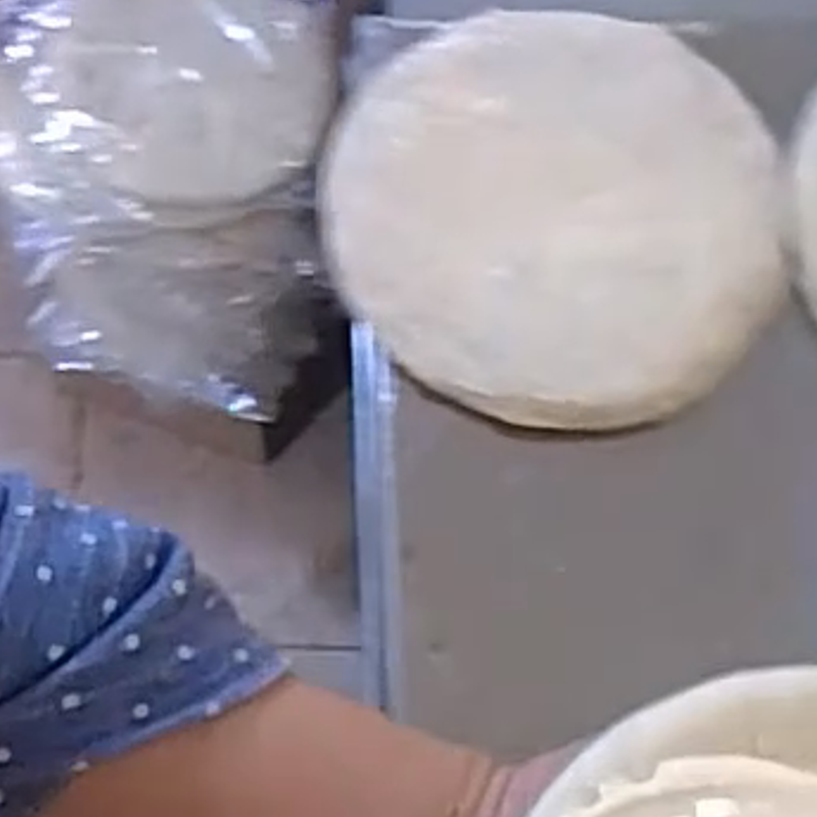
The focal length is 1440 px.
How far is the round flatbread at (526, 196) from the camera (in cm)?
64.0
